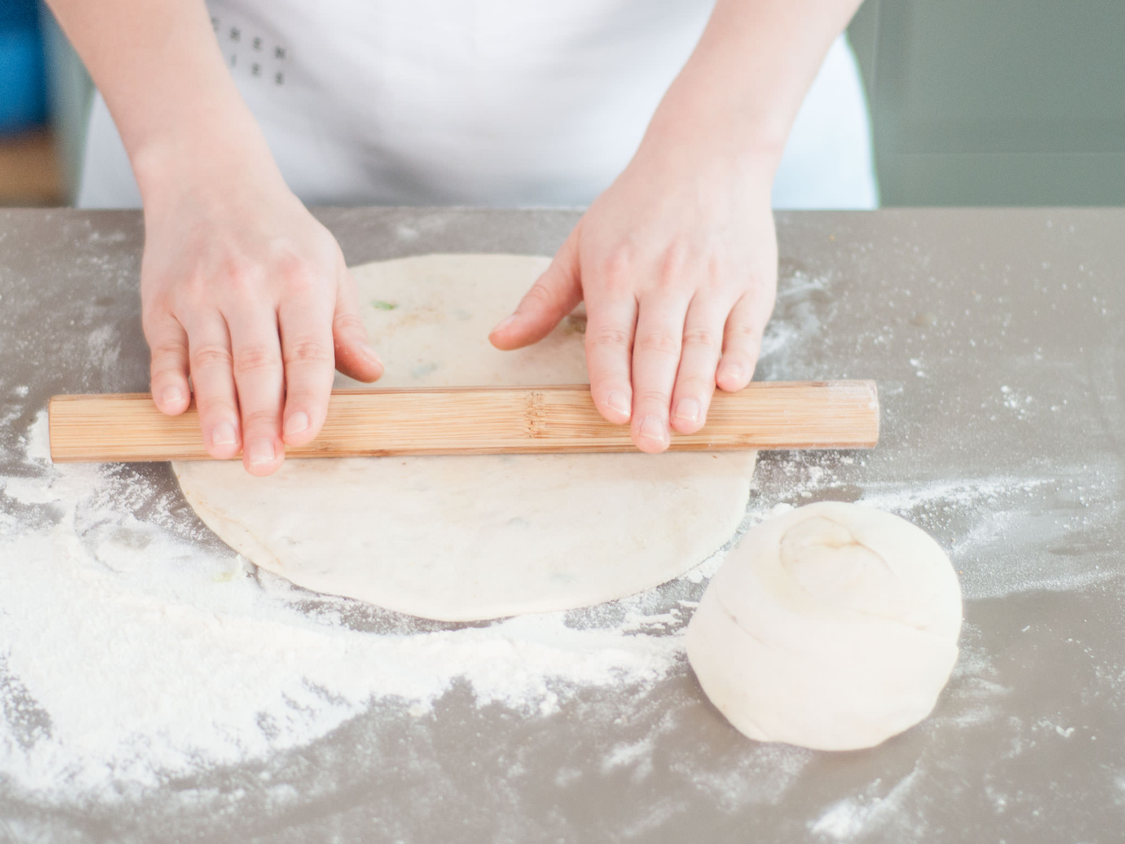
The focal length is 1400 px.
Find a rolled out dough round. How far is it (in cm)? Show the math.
Location: (475, 498)
Edges: (173, 466), (745, 502)
Apparent size = √((745 − 173)² + (502 − 466)²) = 573 px
True size ≈ 26.4 cm
Depth = focal length × true size ÷ apparent size = 1400 × 26.4 ÷ 573 = 64.5 cm
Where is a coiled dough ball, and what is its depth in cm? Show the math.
Location: (827, 628)
Edges: (696, 675), (957, 583)
Apparent size = √((957 − 696)² + (675 − 583)²) = 277 px
True size ≈ 10.8 cm
Depth = focal length × true size ÷ apparent size = 1400 × 10.8 ÷ 277 = 54.6 cm
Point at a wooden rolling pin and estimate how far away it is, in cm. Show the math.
Location: (477, 426)
Edges: (55, 431), (876, 414)
Apparent size = √((876 − 55)² + (431 − 414)²) = 821 px
True size ≈ 38.3 cm
Depth = focal length × true size ÷ apparent size = 1400 × 38.3 ÷ 821 = 65.3 cm
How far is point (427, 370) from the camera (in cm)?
71.7
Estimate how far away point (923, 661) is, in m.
0.547
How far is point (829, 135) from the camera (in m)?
0.901
